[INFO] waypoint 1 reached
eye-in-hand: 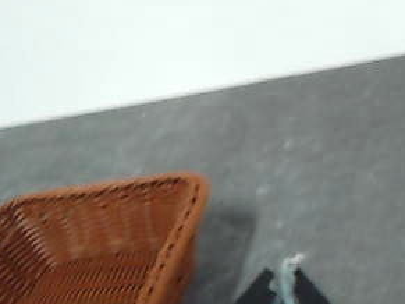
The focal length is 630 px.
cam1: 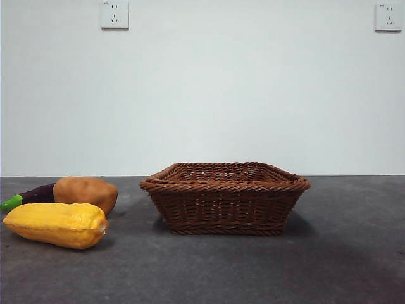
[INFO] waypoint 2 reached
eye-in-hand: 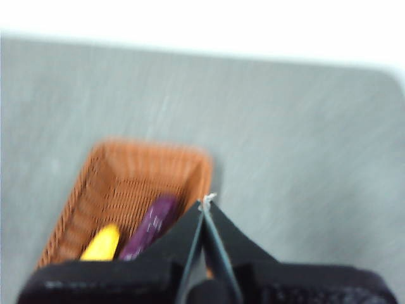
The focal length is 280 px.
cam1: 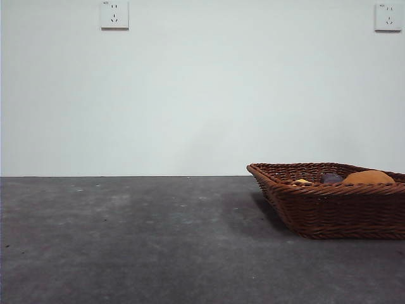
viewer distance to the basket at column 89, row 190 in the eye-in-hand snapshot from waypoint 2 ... 43 cm
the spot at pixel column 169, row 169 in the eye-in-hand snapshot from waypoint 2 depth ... 48 cm
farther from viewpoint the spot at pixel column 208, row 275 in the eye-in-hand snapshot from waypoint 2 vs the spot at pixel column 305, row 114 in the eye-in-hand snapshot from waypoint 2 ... the spot at pixel column 305, row 114 in the eye-in-hand snapshot from waypoint 2
